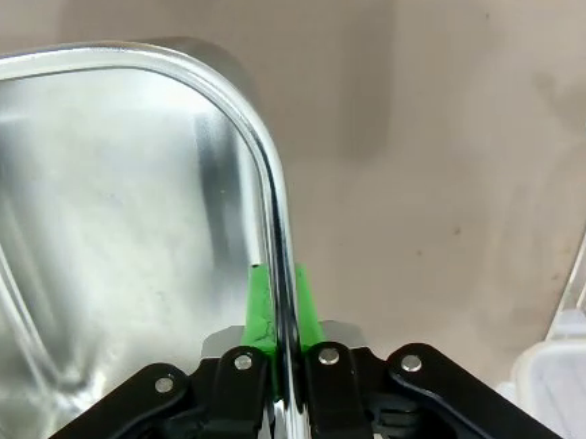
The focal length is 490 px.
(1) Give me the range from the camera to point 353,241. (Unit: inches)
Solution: 11.4 inches
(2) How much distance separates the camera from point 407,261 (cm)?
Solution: 29.3 centimeters
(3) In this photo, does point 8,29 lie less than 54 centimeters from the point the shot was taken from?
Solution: yes
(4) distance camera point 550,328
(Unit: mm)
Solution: 315 millimeters
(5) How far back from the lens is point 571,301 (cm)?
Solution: 30.2 centimeters
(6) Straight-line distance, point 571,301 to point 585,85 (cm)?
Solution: 15.2 centimeters
